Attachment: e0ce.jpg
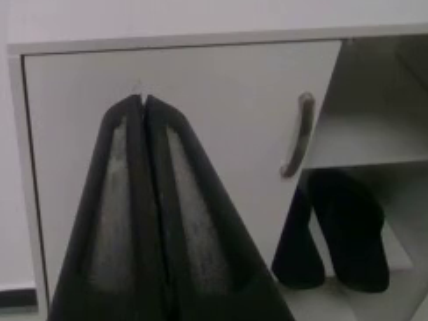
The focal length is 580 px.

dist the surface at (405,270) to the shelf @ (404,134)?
~23.0 cm
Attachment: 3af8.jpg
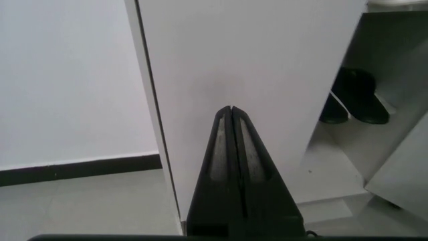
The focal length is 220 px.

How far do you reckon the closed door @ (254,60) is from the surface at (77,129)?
~54.2 cm
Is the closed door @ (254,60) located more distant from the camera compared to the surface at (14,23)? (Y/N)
N
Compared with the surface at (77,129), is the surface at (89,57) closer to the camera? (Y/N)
Y
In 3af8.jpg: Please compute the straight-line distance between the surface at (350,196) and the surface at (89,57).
~68.5 cm
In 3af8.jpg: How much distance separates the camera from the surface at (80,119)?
~57.0 cm
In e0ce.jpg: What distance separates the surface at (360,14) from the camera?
~44.0 cm
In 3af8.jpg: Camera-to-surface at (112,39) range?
~45.6 cm
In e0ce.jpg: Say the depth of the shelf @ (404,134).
~68.6 cm
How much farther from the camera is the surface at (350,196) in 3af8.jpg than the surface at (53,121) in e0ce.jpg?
12.4 cm
